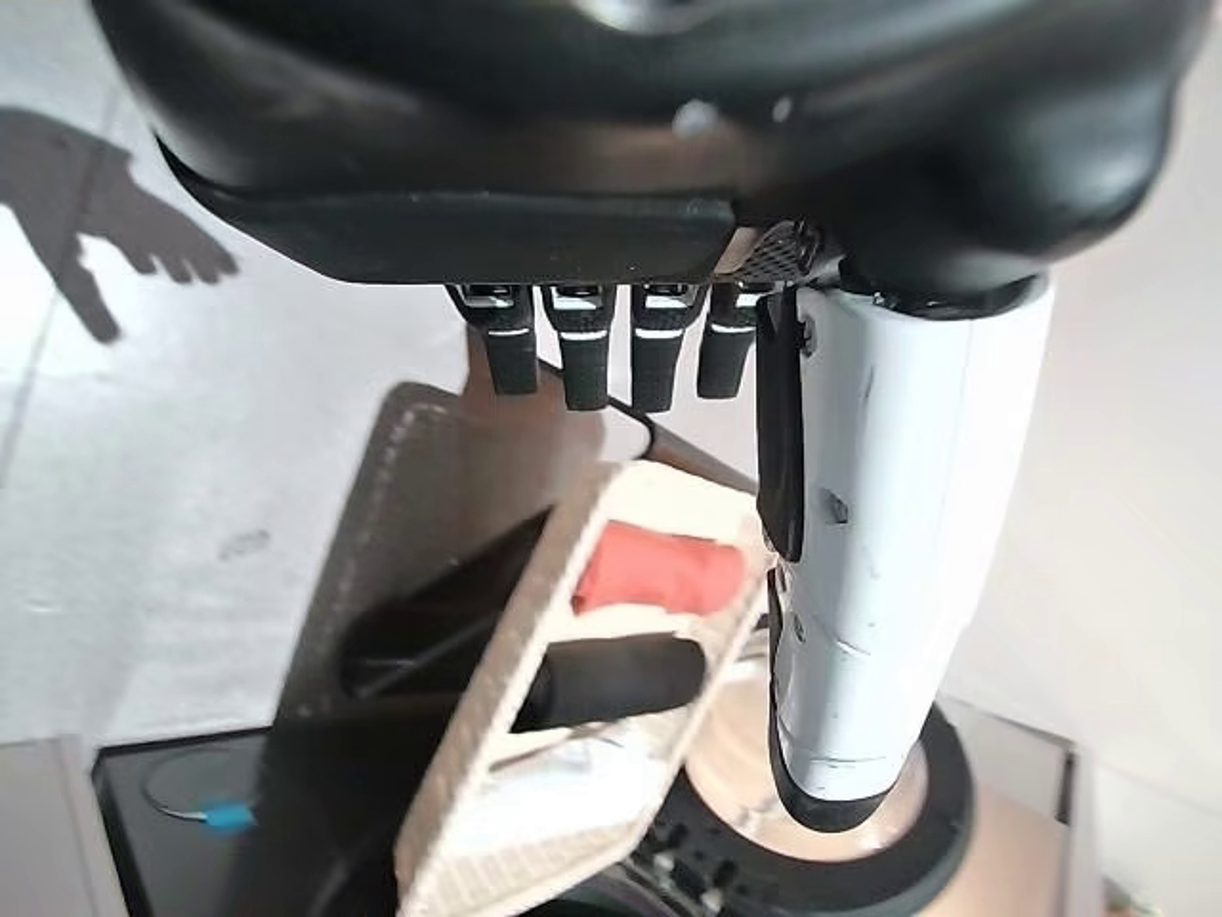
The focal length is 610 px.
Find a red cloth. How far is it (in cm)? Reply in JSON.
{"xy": [684, 574], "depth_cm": 51.4}
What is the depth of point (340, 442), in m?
0.64
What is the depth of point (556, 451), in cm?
87.4
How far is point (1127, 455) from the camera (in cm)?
169.0
